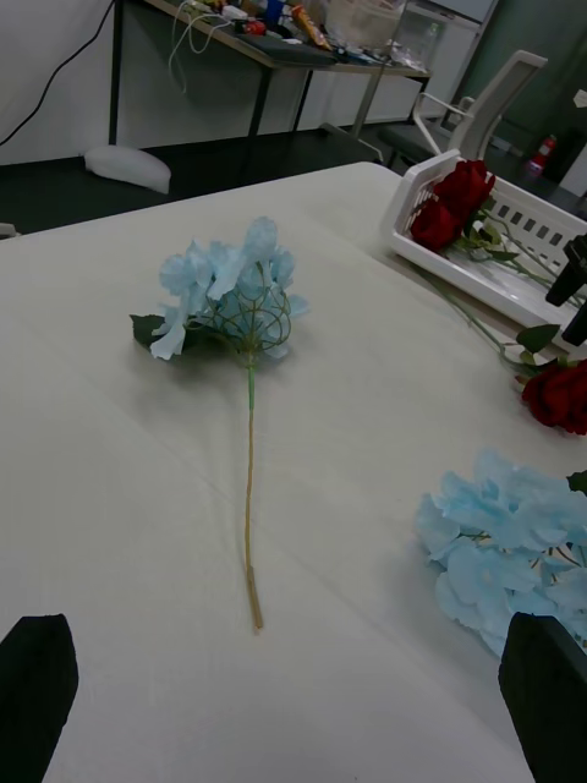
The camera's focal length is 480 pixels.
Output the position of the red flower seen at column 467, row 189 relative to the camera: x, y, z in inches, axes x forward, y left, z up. (28.5, -10.6, 12.2)
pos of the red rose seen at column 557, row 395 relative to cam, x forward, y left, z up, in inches (20.2, -11.3, -0.2)
